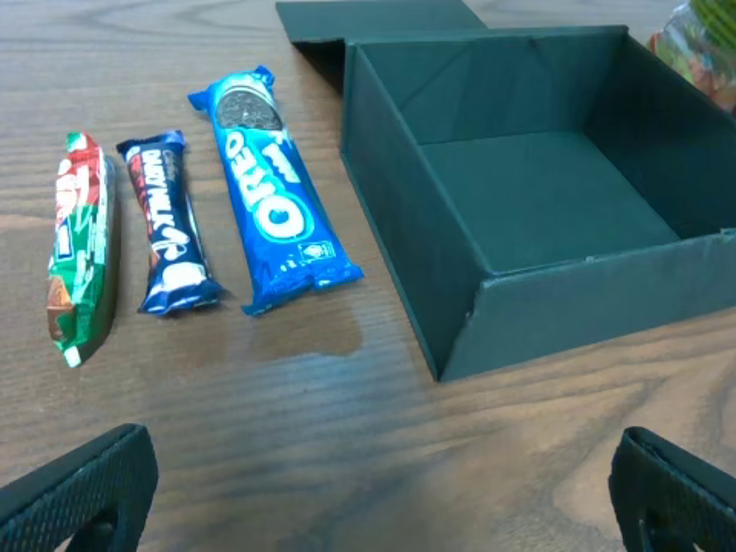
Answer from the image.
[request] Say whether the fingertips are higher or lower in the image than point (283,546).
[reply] higher
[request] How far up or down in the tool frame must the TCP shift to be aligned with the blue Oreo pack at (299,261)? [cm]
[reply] 2.5 cm down
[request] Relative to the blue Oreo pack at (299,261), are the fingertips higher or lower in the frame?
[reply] lower
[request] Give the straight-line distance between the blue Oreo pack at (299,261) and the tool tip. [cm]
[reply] ~15.2 cm
